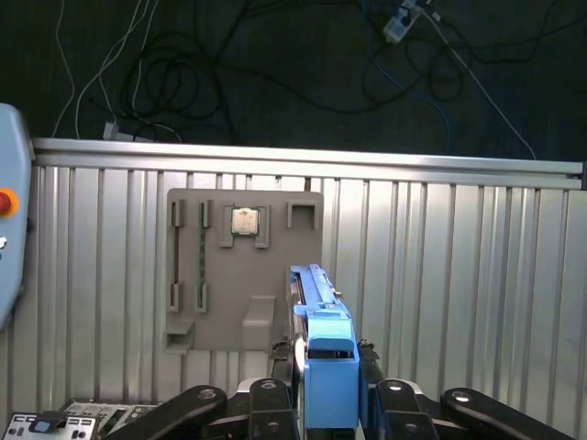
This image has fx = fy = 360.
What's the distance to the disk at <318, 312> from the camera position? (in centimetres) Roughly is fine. 15
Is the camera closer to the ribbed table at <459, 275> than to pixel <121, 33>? Yes
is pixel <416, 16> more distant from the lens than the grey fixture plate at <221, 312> Yes
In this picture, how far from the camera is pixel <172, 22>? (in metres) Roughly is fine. 1.29
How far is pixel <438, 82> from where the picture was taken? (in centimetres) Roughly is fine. 131
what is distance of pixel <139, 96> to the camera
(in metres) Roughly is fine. 1.30
